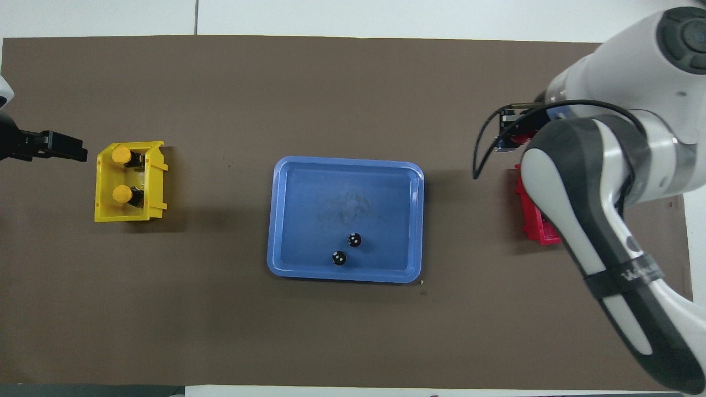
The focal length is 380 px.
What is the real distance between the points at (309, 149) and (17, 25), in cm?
77.7
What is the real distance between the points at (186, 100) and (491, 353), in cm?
89.3
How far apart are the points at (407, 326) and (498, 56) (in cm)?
65.7
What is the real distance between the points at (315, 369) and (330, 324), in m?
0.100
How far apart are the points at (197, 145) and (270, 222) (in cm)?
24.8
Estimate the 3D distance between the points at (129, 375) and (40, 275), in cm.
30.1
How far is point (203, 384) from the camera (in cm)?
81.1
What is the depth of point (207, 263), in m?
0.842
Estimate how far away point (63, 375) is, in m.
0.812
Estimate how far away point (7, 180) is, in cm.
87.0
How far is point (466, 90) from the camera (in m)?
0.886
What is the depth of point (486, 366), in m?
0.815
